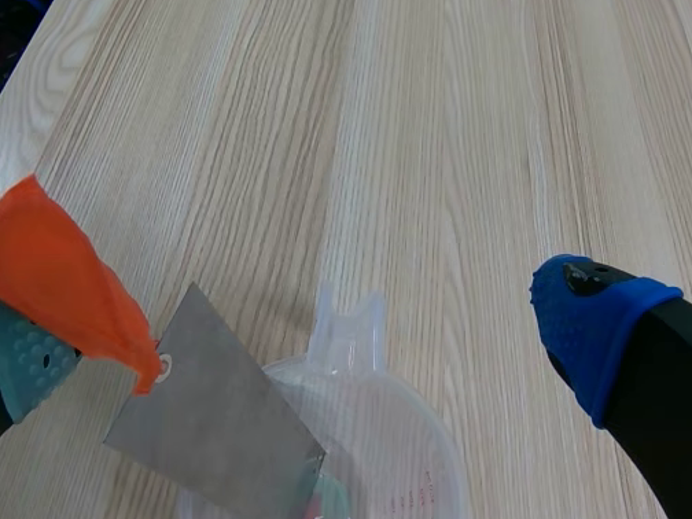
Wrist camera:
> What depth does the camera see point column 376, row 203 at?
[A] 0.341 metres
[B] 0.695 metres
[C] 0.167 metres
A
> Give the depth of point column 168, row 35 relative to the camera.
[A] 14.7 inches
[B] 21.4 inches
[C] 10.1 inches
A
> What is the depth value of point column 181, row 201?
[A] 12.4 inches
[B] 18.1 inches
A
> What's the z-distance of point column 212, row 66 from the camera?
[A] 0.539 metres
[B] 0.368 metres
B
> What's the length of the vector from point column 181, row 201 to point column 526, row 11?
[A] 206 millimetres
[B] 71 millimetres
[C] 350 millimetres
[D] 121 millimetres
C
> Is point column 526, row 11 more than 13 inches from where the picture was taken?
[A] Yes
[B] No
A
